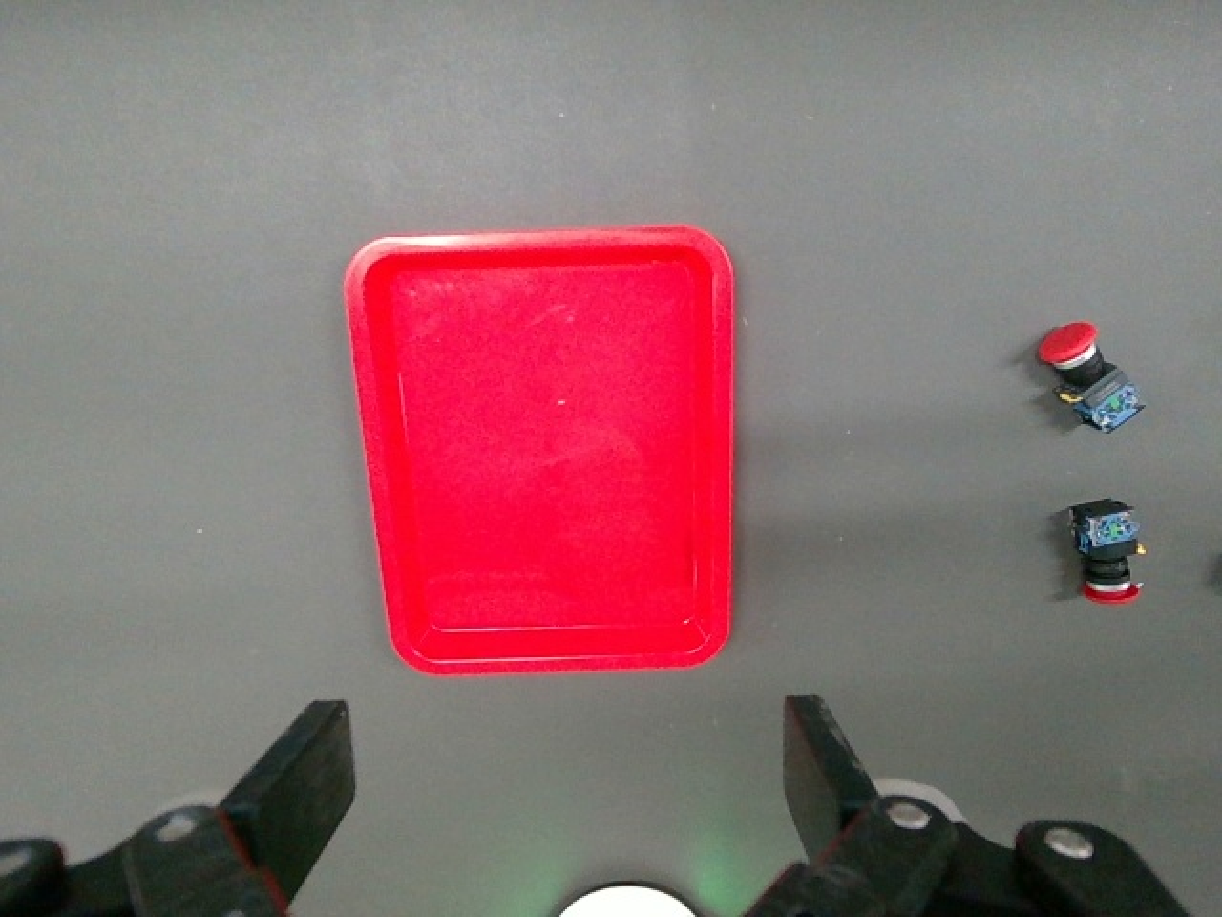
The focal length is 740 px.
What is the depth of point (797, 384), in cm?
55.0
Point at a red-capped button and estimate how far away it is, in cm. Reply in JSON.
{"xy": [1066, 342], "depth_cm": 52.5}
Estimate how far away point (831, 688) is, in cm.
61.7
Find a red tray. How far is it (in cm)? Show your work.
Location: (545, 373)
Opposite edges: (537, 232), (550, 670)
Size in pixels = sqrt((550 - 537)^2 + (670 - 232)^2) = 438 px
Physical size: about 33.0 cm
Distance = focal length * physical size / size in pixels = 740 * 33.0 / 438 = 55.8 cm
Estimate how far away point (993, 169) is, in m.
0.51
